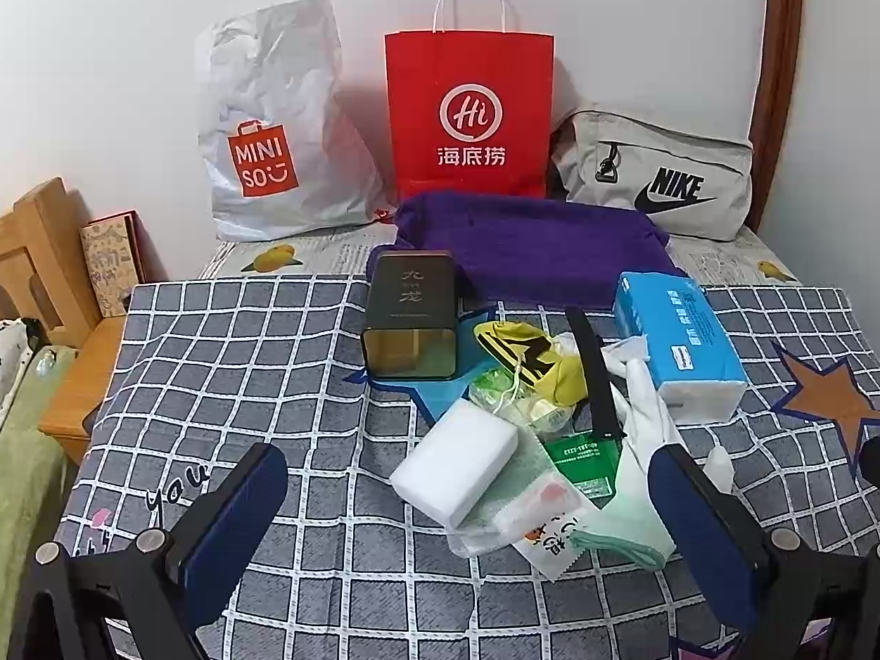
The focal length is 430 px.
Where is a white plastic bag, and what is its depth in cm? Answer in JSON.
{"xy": [290, 166], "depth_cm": 48.8}
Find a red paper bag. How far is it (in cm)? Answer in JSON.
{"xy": [470, 96], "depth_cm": 53.1}
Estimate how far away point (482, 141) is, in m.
0.573
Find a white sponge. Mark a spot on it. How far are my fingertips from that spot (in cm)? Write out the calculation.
Where the fingertips would meet: at (468, 436), depth ≈ 13.1 cm
White sponge: at (442, 478), depth ≈ 26.4 cm
Forward = object depth - fingertip depth = 26.4 - 13.1 = 13.3 cm
Right of the fingertips ≈ -1.7 cm
Down from the fingertips ≈ 6.4 cm
Total distance = √(forward² + right² + down²) = √(13.3² + (-1.7)² + 6.4²) = 14.9 cm
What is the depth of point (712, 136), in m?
0.571
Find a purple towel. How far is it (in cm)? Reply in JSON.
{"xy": [517, 249], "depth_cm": 54.9}
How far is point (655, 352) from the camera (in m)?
0.335
